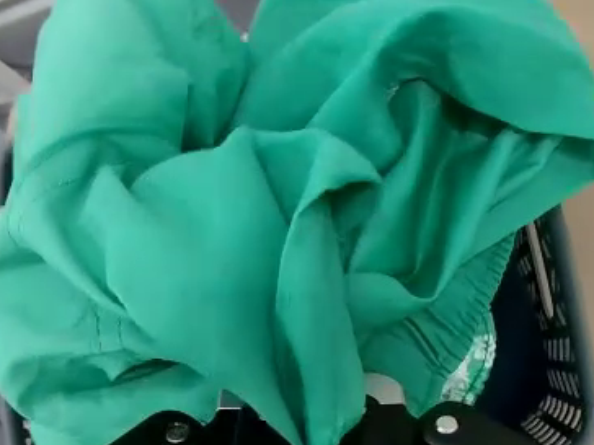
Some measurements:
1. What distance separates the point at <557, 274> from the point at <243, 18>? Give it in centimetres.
Just about 138.6 cm.
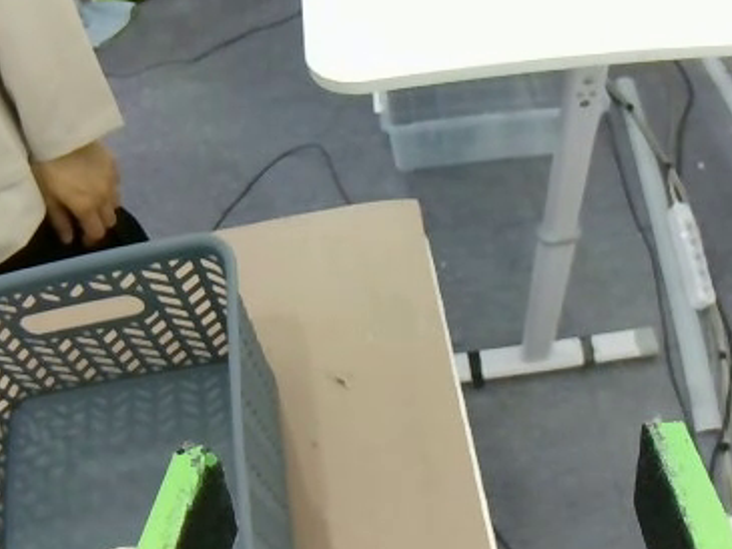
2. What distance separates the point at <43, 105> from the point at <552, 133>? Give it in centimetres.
Just about 125.8 cm.
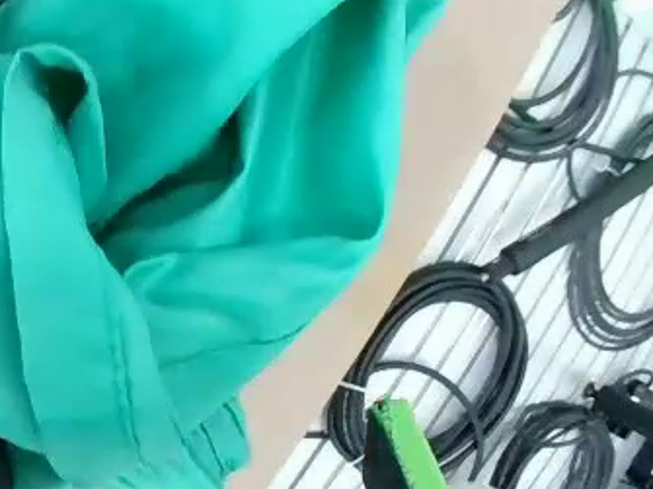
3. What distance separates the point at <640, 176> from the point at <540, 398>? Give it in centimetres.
Just about 21.7 cm.
